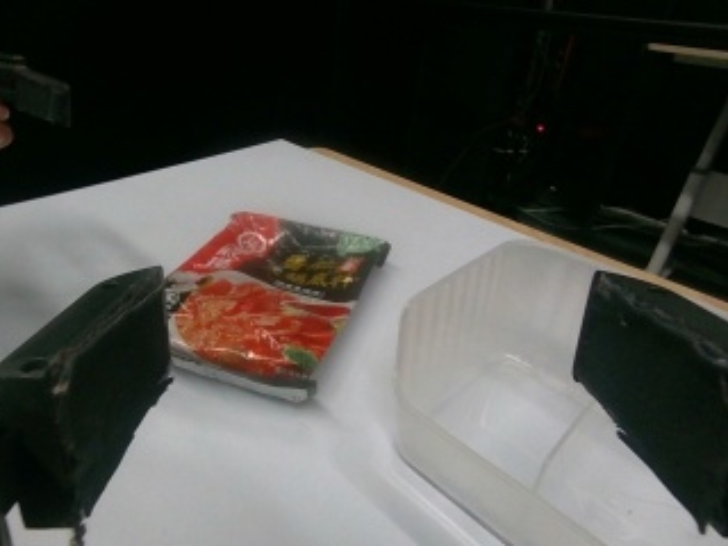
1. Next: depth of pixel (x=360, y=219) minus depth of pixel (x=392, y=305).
around 134 mm
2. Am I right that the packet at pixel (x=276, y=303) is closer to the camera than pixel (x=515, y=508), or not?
no
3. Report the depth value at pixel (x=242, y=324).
around 314 mm
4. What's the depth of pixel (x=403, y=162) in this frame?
around 1673 mm
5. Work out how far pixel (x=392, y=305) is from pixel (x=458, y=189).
around 1499 mm
